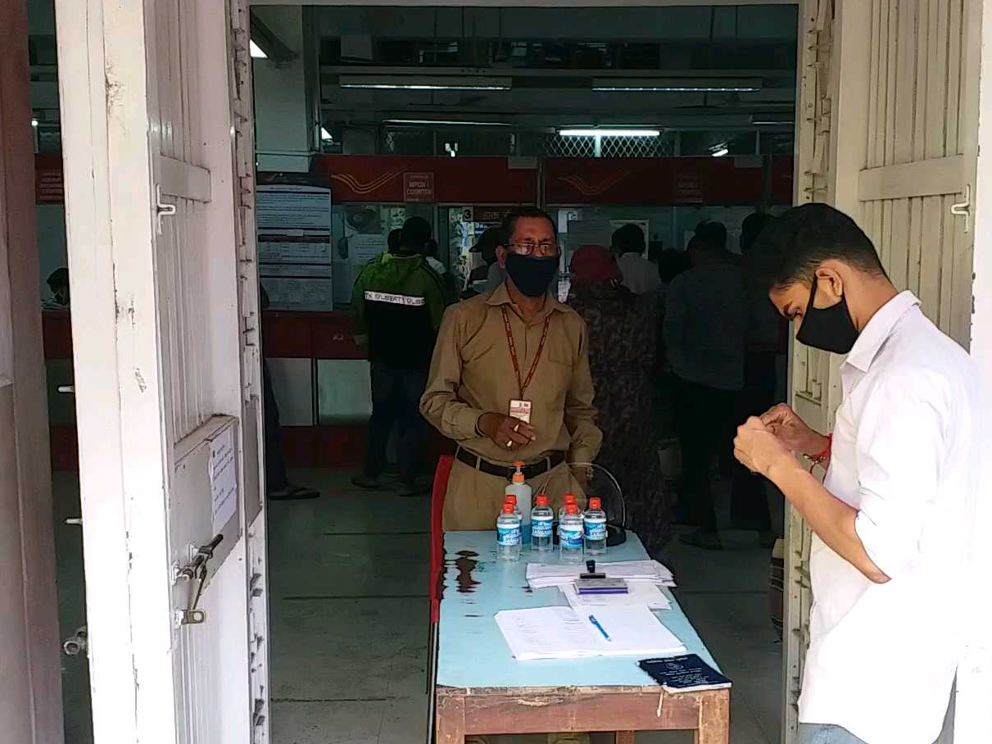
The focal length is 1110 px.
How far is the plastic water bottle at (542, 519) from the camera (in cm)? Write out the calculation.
Endpoints: (542, 494), (542, 550)
True span ≈ 15.3 cm
Span in pixels = 550 - 494 = 56 px
Depth = focal length * true span / span in pixels = 1110 * 15.3 / 56 = 303.3 cm
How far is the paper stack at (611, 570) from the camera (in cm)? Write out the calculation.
Endpoints: (525, 574), (671, 572)
True span ≈ 36.5 cm
Span in pixels = sqrt((671 - 525)^2 + (574 - 572)^2) = 146 px
Depth = focal length * true span / span in pixels = 1110 * 36.5 / 146 = 277.5 cm
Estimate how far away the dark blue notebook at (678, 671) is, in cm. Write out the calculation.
Endpoints: (638, 662), (730, 684)
True span ≈ 18.2 cm
Span in pixels = sqrt((730 - 638)^2 + (684 - 662)^2) = 95 px
Depth = focal length * true span / span in pixels = 1110 * 18.2 / 95 = 212.7 cm
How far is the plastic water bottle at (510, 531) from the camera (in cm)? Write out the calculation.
Endpoints: (509, 494), (509, 559)
True span ≈ 17.5 cm
Span in pixels = 559 - 494 = 65 px
Depth = focal length * true span / span in pixels = 1110 * 17.5 / 65 = 298.8 cm
